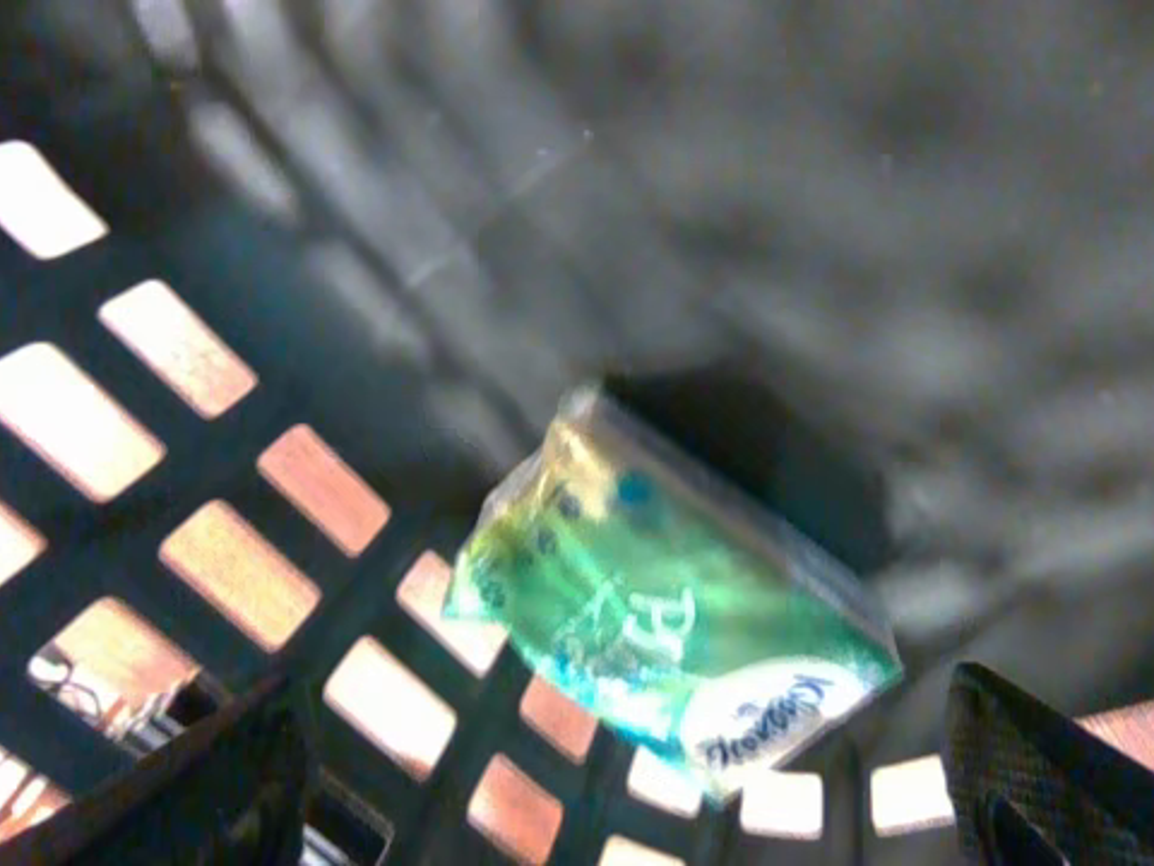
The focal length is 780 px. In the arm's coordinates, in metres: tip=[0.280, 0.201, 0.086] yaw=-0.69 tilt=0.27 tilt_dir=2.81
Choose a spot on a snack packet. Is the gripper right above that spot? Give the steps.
Snack packet: pixel (671, 604)
Where the gripper would land: (689, 520)
Gap right in the picture ≈ -0.001 m
Gap up in the picture ≈ -0.014 m
Picture right, in the arm's axes = (cos(yaw), sin(yaw)) = (cos(-0.69), sin(-0.69)) = (0.771, -0.637)
Picture up, in the arm's axes = (-sin(yaw), cos(yaw)) = (0.637, 0.771)
Move = gap right × picture right + gap up × picture up = -0.001 × (0.771, -0.637) + (-0.014) × (0.637, 0.771) = (-0.010, -0.010) m
Target = tip + move = (0.280, 0.201) + (-0.010, -0.010) = (0.270, 0.191) m
Distance to move = √((-0.010)² + (-0.010)²) = 0.014 m
Lined up (within 0.02 m)? 0.014 < 0.02, so yes
